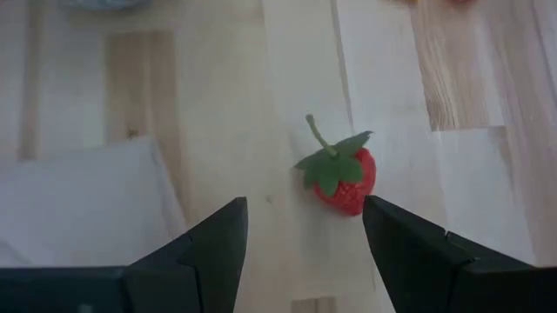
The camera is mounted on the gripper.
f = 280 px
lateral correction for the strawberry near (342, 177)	right
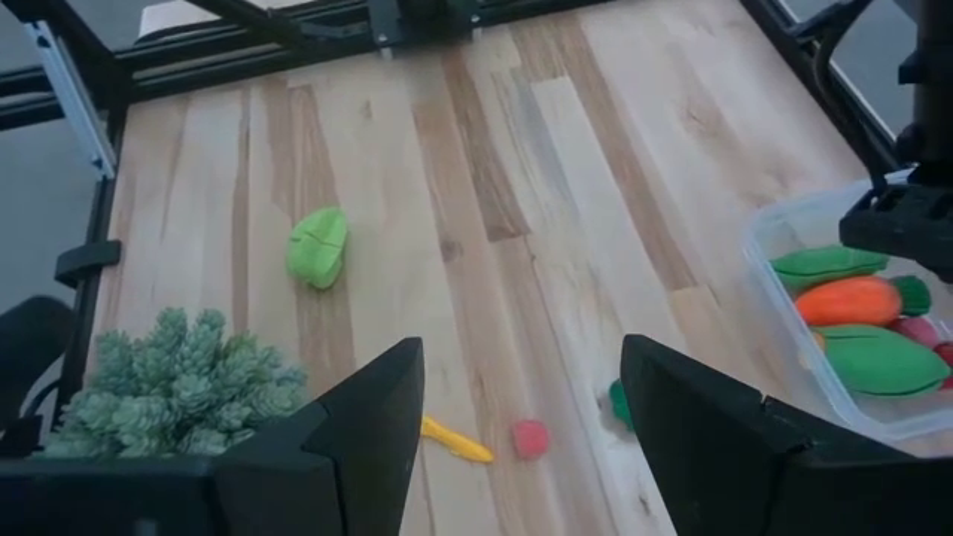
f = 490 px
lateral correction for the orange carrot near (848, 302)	right
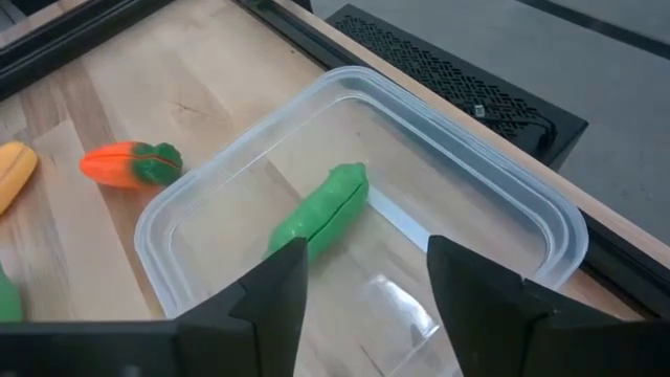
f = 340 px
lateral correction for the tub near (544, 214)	right
